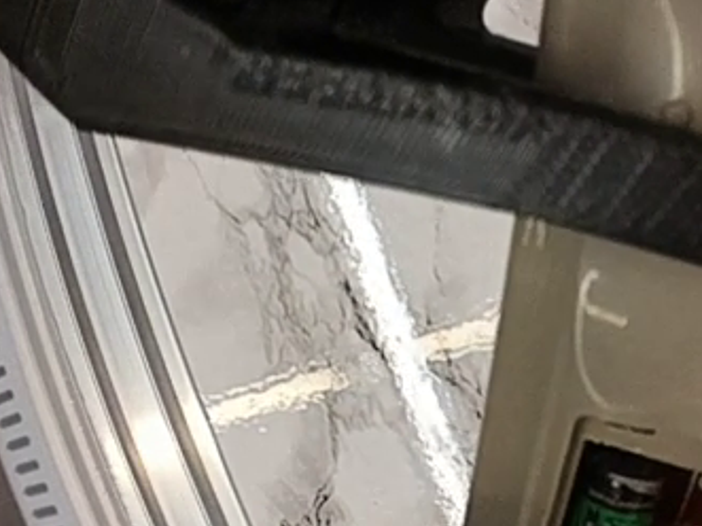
<question>Which is the more faraway one, point (374, 194) or point (597, 427)?</question>
<answer>Point (374, 194).</answer>
<question>Which is the more faraway one, point (652, 469) or point (225, 474)?</question>
<answer>Point (225, 474).</answer>
<question>Which is the more faraway one, point (308, 132) or point (181, 225)?</question>
<answer>Point (181, 225).</answer>
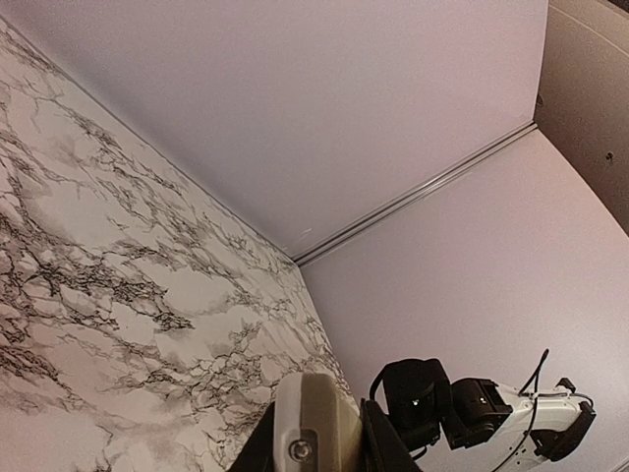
<question>Which is the more faraway one, point (446, 85) or point (556, 421)?</question>
<answer>Point (446, 85).</answer>
<question>Which is the more faraway one, point (229, 246) or point (150, 170)?</question>
<answer>Point (229, 246).</answer>
<question>Which is the more faraway one, point (75, 454) or point (188, 44)?</question>
<answer>Point (188, 44).</answer>
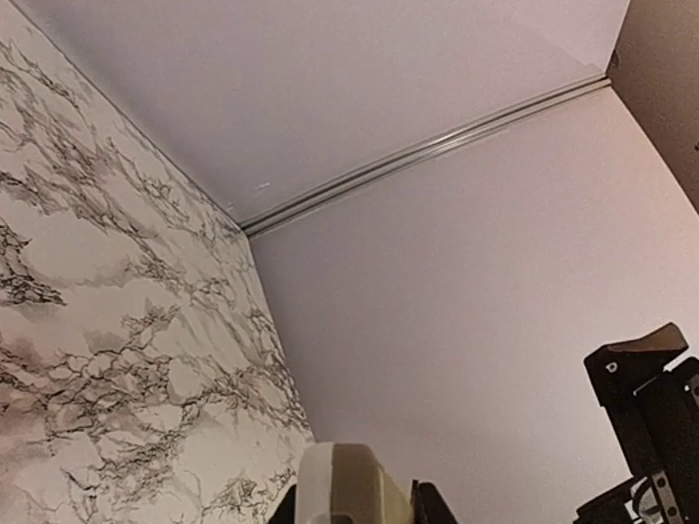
<question>Which is the more faraway one, point (272, 272) or point (580, 307)?</question>
<answer>Point (272, 272).</answer>
<question>Which is the more faraway one, point (612, 38) or point (640, 407)?</question>
<answer>Point (612, 38).</answer>
<question>Which is the more faraway one, point (92, 107) or point (195, 195)?</question>
<answer>Point (195, 195).</answer>
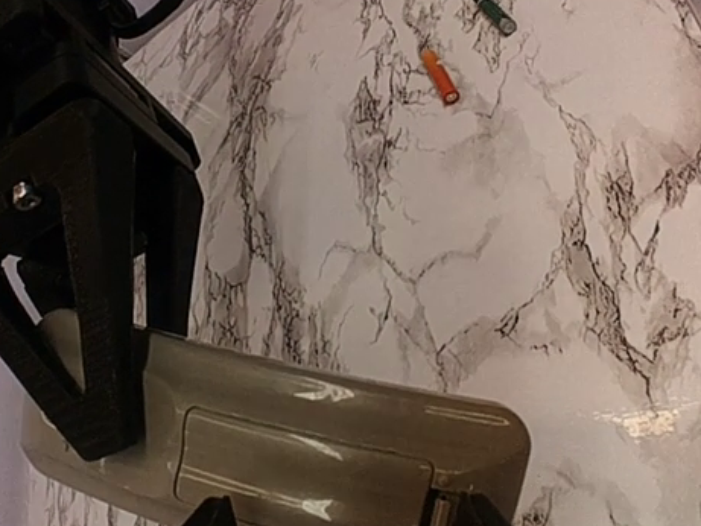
<question>Which is the more faraway one, point (259, 20) or point (697, 342)?</question>
<answer>Point (259, 20).</answer>
<question>Which is the more faraway one, point (236, 408) or point (674, 180)?</question>
<answer>Point (674, 180).</answer>
<question>Which is the more faraway one, point (447, 484) or point (380, 341)?</question>
<answer>Point (380, 341).</answer>
